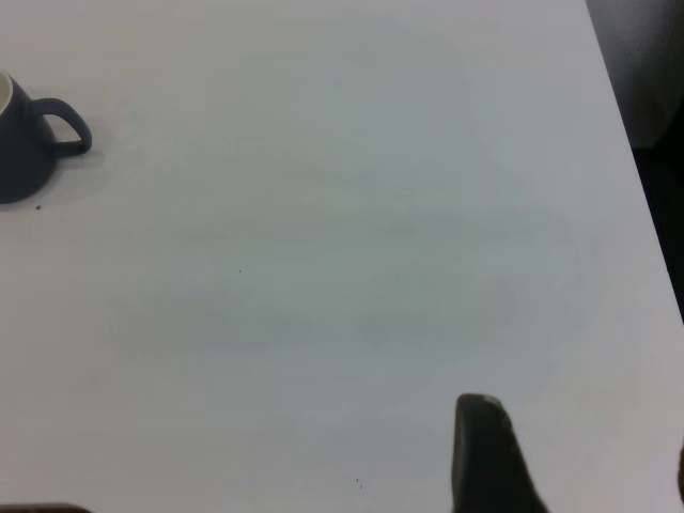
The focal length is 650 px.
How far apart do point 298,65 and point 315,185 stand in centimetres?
14.3

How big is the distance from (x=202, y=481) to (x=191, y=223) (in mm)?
212

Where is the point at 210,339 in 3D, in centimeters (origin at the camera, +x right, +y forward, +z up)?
(-9.8, 50.4, -6.0)

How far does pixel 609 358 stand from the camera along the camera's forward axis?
1.610 feet

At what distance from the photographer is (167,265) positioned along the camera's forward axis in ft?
1.755

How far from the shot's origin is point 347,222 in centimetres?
55.2

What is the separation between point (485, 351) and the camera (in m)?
0.495

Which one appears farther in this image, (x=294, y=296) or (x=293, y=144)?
(x=293, y=144)

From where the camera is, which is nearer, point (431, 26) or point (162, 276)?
point (162, 276)

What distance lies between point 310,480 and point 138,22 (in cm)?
48.7

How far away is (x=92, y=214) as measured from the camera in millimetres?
560

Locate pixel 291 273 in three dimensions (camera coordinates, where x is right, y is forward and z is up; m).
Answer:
(-0.037, 0.530, -0.009)

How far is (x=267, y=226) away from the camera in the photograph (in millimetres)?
551

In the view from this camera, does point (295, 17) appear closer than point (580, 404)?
No

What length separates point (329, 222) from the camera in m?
0.552

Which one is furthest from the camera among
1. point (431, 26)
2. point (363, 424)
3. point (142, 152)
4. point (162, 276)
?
point (431, 26)

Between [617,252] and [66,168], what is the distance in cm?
47.7

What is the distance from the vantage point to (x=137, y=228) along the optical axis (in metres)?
0.552

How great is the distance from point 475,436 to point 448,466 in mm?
373

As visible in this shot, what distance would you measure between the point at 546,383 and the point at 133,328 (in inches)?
12.46

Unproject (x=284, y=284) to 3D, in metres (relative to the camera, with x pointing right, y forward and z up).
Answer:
(-0.042, 0.525, -0.018)

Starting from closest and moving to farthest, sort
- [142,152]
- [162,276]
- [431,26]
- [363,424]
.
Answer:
1. [363,424]
2. [162,276]
3. [142,152]
4. [431,26]

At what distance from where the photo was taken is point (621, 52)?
3.302ft
